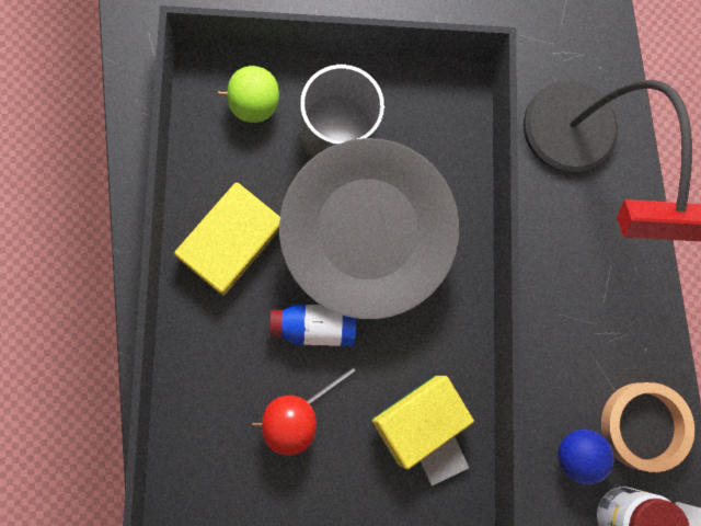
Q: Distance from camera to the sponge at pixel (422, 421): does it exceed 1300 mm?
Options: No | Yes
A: No
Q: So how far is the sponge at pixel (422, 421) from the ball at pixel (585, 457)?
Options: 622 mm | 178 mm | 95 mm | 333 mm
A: 178 mm
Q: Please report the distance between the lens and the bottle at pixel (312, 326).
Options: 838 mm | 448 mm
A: 838 mm
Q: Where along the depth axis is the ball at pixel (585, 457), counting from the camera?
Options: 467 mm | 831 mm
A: 831 mm
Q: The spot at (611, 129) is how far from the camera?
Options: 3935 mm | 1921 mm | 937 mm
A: 937 mm
